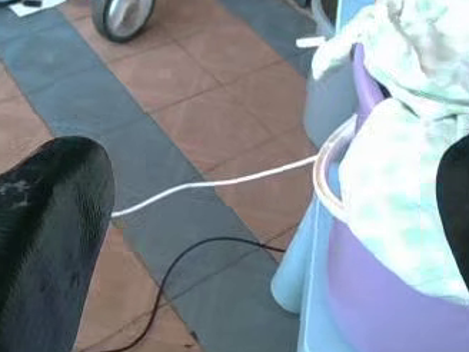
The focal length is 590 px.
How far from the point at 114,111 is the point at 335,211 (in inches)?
33.71

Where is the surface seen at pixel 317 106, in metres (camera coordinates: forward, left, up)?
(1.139, -0.165, 0.137)

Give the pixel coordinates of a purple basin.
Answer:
(395, 309)

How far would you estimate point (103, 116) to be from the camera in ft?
3.93

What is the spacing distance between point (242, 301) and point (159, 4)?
826mm

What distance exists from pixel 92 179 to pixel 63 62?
1276 millimetres

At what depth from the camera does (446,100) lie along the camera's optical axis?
14.48 inches

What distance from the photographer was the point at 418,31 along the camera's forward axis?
1.356 ft

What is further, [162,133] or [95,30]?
[95,30]

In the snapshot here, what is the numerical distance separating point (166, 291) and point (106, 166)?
35.36 inches

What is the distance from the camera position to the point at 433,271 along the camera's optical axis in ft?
1.05

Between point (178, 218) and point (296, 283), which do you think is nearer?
point (296, 283)

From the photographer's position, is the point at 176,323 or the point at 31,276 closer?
the point at 31,276

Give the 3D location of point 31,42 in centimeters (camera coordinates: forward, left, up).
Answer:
(132.2, 46.3, 30.7)

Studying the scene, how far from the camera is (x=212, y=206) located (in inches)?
42.66

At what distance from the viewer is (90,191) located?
9.2 centimetres

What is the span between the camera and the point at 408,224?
0.33 m

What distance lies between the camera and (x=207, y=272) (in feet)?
3.29
